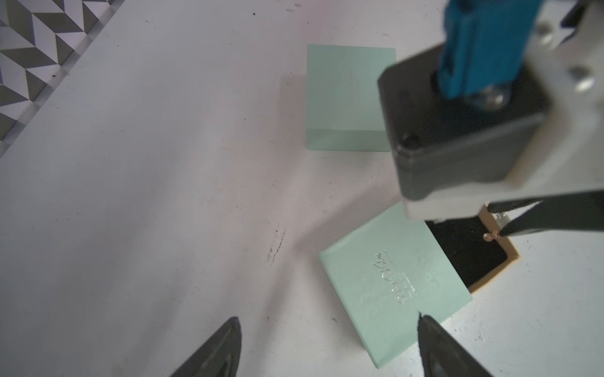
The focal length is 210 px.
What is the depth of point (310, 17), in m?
0.272
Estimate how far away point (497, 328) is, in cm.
19.2
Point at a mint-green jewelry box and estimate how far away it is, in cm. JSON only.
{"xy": [391, 271], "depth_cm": 16.7}
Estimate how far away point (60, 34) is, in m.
0.239
